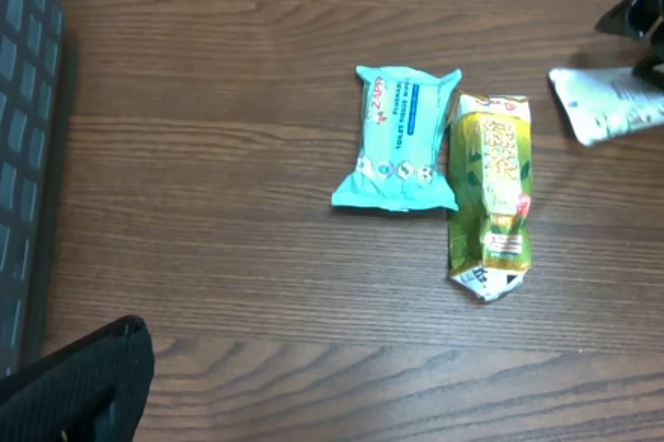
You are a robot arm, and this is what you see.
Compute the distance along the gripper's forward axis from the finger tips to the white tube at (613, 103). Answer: 0.304 meters
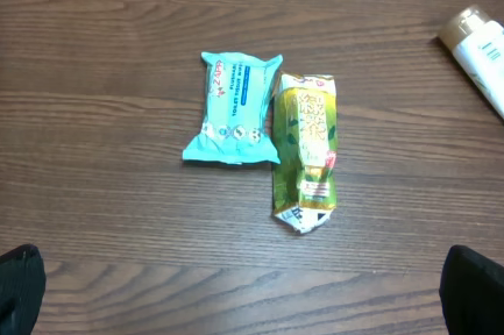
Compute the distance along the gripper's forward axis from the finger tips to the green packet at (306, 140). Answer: 0.214 meters
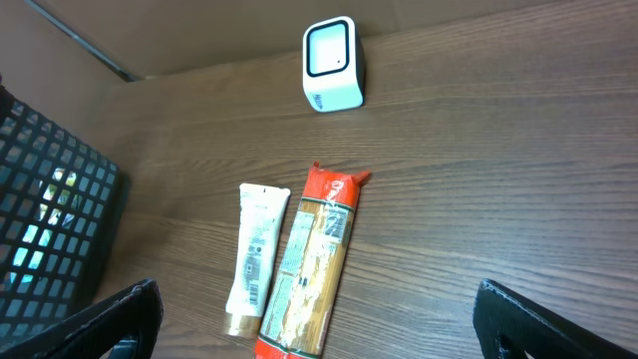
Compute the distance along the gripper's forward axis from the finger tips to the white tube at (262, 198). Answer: 0.342 meters
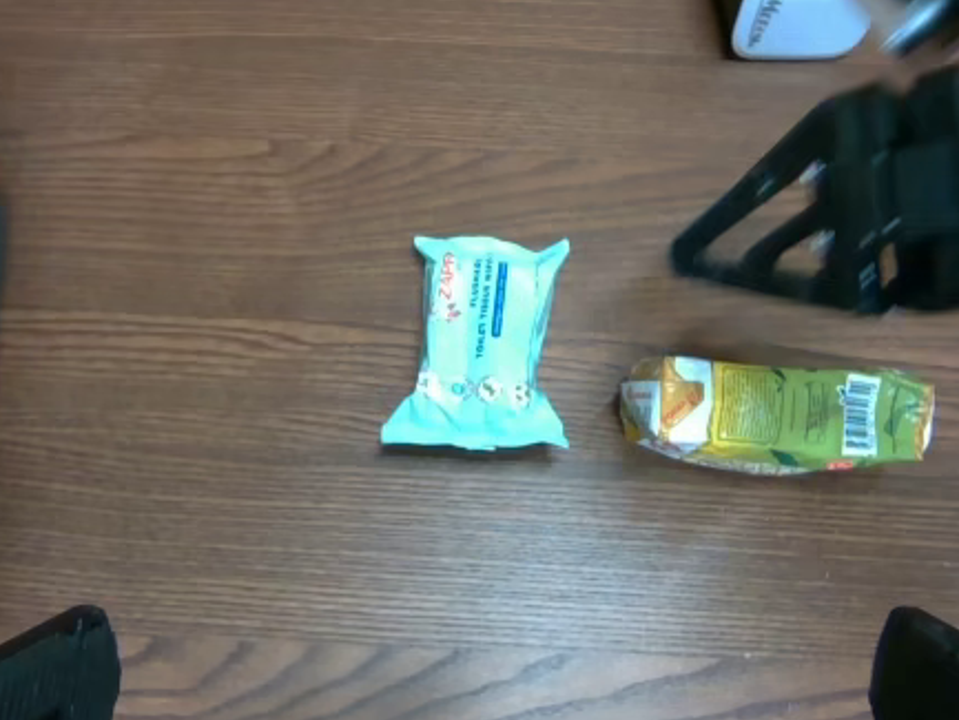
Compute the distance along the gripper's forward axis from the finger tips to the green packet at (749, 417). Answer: 0.208 meters
